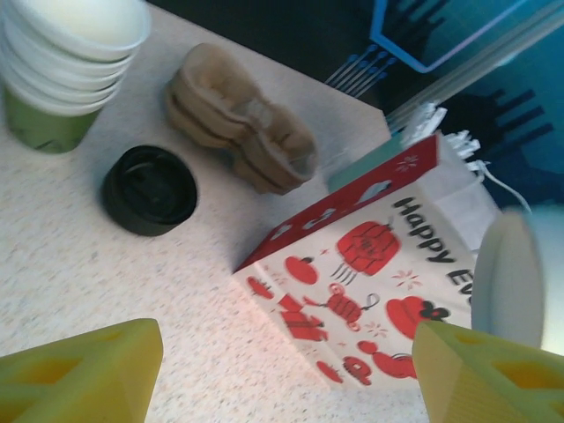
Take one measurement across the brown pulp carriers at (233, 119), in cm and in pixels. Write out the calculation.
Actual size ≈ 19.7 cm
Opposite edges: (180, 68), (300, 184)
Apparent size = √((300 − 180)² + (184 − 68)²) = 167 px
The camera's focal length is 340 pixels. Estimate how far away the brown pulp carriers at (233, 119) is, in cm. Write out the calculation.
Distance from the camera = focal length × actual size ÷ apparent size = 340 × 19.7 ÷ 167 = 40.1 cm
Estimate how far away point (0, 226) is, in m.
0.30
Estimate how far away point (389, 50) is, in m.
0.73
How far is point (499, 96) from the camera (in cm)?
77.3
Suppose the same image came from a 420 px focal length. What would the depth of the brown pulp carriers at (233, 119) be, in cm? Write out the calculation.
Distance from the camera = focal length × actual size ÷ apparent size = 420 × 19.7 ÷ 167 = 49.5 cm
